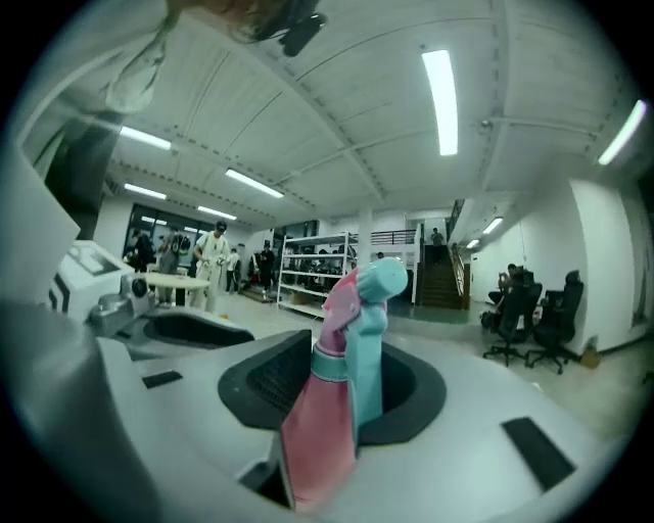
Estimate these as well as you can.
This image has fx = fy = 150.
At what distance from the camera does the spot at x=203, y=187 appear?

~302 cm

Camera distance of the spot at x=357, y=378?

~7 cm

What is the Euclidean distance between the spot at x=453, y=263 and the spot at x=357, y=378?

~563 cm

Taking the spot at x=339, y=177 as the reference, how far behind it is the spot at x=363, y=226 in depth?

~56 cm

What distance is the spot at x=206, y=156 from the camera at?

~196 cm

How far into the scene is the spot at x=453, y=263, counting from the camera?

~418 cm

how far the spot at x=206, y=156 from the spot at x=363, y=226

~336 cm

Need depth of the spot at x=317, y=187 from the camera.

~321 cm

